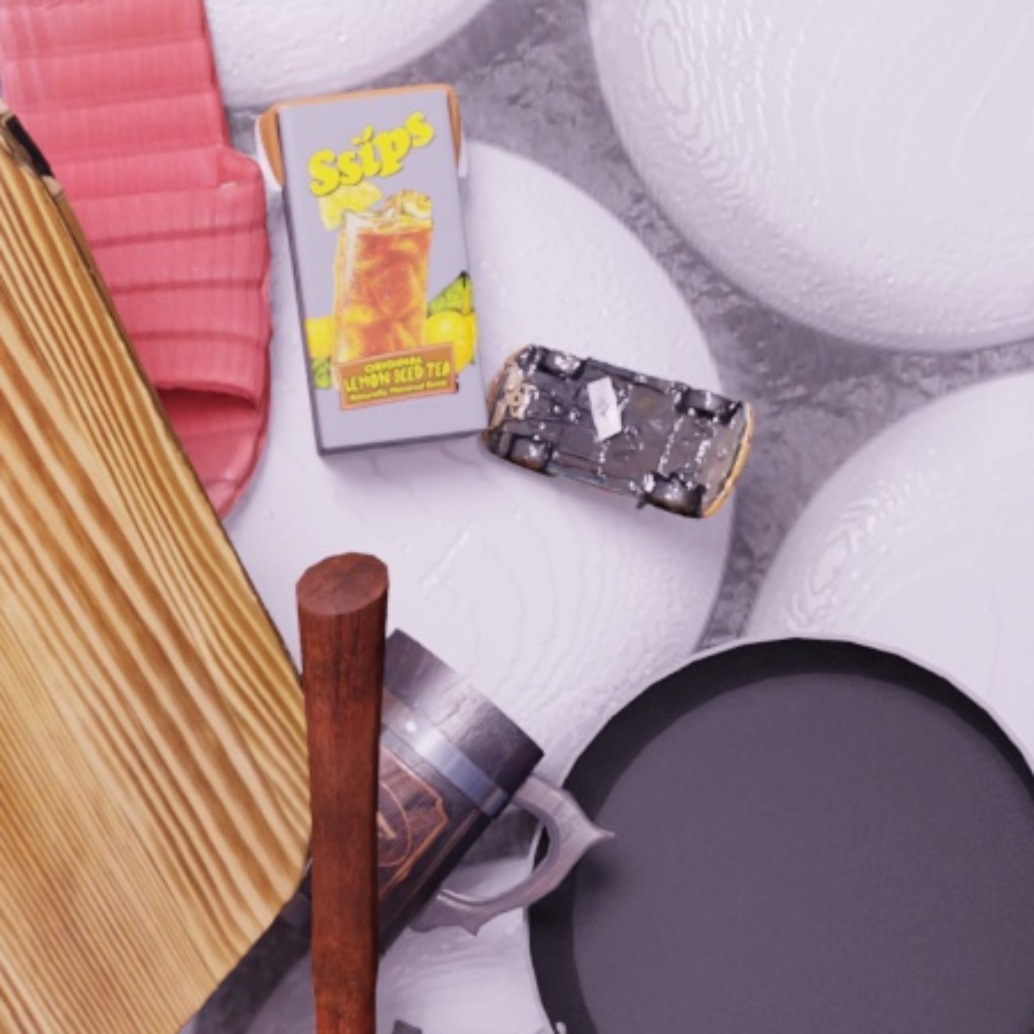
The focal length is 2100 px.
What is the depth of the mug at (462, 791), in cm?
78.7
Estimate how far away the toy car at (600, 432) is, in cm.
79.1
